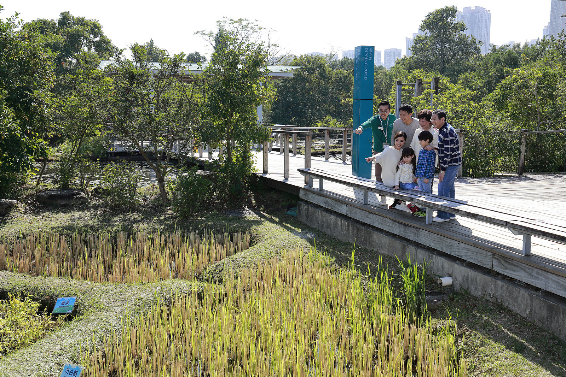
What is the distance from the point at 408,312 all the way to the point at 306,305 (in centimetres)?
100

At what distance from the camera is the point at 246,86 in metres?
8.88

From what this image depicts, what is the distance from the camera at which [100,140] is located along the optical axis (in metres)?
16.4

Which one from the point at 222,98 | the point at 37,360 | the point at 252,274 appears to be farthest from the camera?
the point at 222,98

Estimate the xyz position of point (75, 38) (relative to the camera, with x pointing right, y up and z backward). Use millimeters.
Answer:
(-14752, 10708, -31375)

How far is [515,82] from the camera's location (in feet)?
47.5

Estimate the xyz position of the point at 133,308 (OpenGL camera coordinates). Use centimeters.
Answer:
(-151, -122, -446)

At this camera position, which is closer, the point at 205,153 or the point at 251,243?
the point at 251,243

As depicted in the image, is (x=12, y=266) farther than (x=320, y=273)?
Yes

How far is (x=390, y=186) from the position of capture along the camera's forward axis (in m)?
5.84

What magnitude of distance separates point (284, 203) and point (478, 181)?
395 cm

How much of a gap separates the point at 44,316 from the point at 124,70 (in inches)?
218

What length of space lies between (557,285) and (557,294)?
0.25ft

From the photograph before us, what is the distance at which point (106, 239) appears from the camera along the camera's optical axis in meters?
6.84

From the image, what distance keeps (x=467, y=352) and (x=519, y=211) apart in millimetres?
1629

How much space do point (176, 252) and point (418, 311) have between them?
3399 mm

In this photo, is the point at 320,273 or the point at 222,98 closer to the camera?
the point at 320,273

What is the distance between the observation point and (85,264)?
6141 mm

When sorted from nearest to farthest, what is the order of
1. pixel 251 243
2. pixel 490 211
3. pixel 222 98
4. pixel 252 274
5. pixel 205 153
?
pixel 490 211 < pixel 252 274 < pixel 251 243 < pixel 222 98 < pixel 205 153

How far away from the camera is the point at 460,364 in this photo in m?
3.34

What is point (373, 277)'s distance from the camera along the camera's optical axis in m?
5.09

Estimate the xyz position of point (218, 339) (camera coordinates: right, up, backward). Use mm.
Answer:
(-552, -1285, -3748)

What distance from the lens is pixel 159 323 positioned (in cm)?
406
